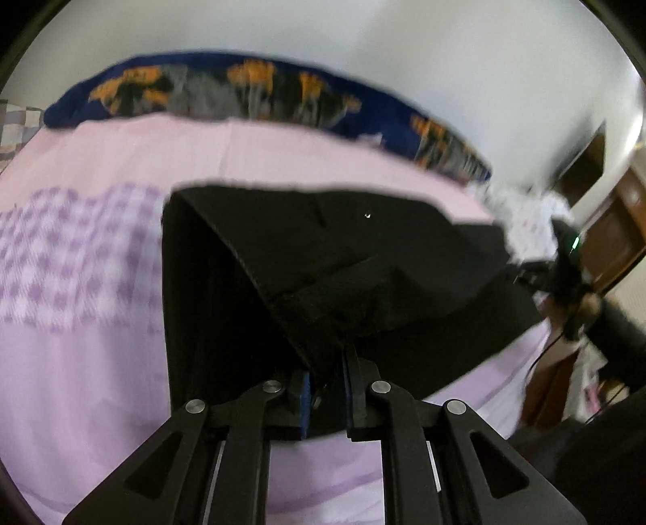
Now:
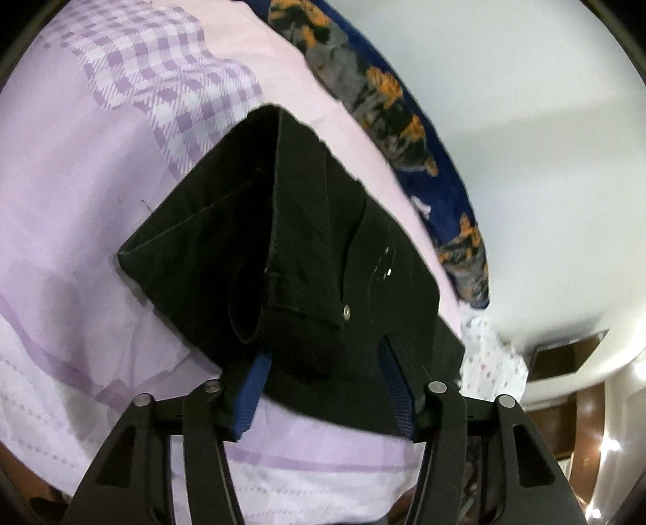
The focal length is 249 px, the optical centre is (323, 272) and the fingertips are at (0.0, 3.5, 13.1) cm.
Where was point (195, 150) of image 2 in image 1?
[153, 296]
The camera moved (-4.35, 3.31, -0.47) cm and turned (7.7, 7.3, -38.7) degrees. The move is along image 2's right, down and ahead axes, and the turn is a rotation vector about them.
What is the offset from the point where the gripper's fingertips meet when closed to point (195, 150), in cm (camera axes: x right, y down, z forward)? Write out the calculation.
In image 1: (153, 296)
Lens distortion: too large to triangulate
Depth ≈ 13.8 cm
Right of the camera ≈ -8.7 cm
Down from the camera ≈ -8.4 cm
From the fingertips = (right, down, depth) - fingertips = (-8.7, -8.4, 13.8) - (0.0, 3.5, 13.1) = (-8.7, -11.9, 0.7) cm
Would the fingertips close on that exact spot? no
